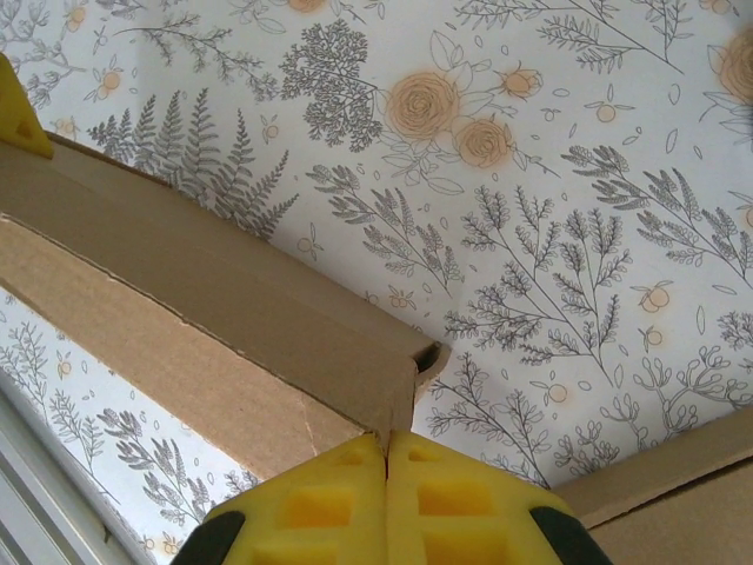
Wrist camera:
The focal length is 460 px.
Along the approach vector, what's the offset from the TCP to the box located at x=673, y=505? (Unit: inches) Approx. 2.3 inches.
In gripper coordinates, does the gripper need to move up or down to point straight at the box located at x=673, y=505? Down.
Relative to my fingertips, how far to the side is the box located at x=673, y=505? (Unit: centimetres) Right by 11.8 centimetres.
